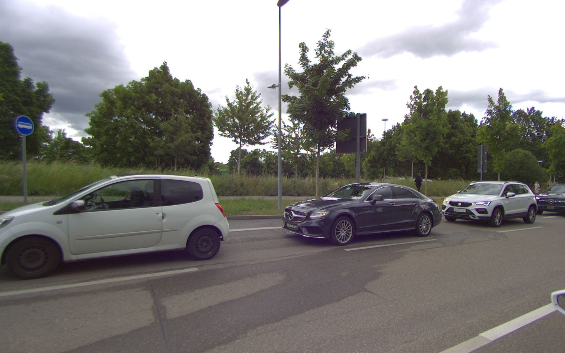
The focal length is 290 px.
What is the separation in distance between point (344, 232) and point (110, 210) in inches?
182

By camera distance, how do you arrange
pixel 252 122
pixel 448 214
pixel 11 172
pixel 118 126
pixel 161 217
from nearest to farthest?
pixel 161 217
pixel 448 214
pixel 11 172
pixel 252 122
pixel 118 126

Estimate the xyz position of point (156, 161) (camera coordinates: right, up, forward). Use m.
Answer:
(-9.87, 1.26, 22.37)

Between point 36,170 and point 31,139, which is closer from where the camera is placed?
point 36,170

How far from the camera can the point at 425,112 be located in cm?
1702

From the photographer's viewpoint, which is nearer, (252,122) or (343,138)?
(343,138)

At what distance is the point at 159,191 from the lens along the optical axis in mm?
4999

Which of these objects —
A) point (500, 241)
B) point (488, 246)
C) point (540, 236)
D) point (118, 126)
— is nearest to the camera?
point (488, 246)

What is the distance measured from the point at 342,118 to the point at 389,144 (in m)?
21.9

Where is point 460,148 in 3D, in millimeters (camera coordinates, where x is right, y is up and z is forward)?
(19409, 3158, 32011)

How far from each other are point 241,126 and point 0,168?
11360 millimetres

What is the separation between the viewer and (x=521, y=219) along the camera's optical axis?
38.0ft

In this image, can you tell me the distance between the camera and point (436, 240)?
7074 millimetres

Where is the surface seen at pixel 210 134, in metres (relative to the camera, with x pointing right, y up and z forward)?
(-6.29, 3.60, 24.55)

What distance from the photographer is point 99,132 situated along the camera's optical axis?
2182cm

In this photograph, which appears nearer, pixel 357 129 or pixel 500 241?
pixel 500 241

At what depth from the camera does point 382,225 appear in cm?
740

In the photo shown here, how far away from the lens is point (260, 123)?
59.6 ft

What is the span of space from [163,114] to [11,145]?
10.6 meters

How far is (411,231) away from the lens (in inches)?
318

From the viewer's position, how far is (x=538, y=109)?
1859 inches

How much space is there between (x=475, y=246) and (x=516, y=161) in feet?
123

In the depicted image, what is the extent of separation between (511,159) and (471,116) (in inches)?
280
